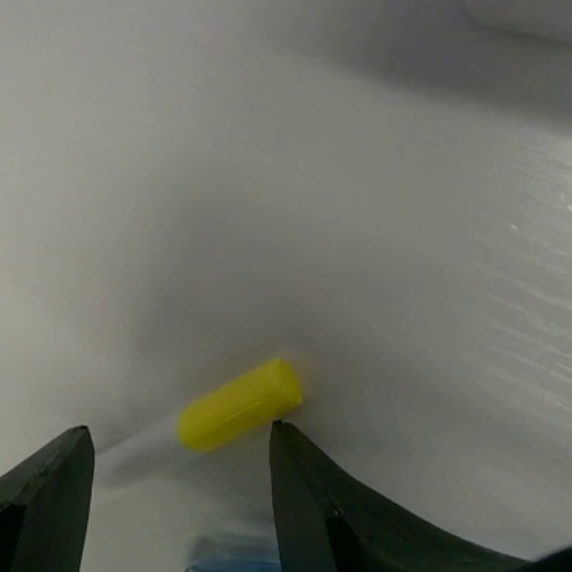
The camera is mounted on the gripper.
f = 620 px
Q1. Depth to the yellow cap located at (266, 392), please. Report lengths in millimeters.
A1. about 146 mm

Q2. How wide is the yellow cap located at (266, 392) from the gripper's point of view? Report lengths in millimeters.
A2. about 12 mm

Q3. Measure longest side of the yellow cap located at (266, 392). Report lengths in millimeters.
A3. about 34 mm

